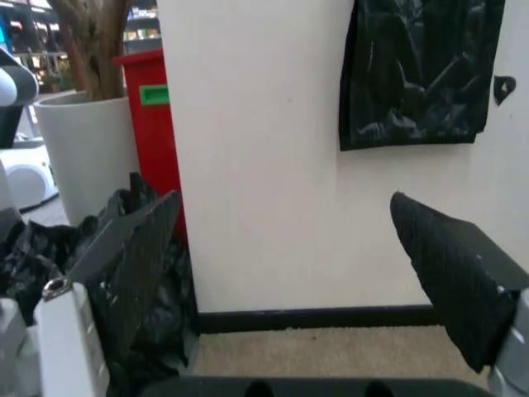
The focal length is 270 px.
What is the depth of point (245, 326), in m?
0.773
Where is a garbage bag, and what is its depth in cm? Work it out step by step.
Location: (419, 61)
Edge pixels: (342, 75), (491, 75)
Apparent span = 491 - 342 = 149 px
Actual span ≈ 30.3 cm
Depth = focal length * actual span / apparent span = 270 * 30.3 / 149 = 54.9 cm
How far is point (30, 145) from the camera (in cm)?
154.5
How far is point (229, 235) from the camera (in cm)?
69.5
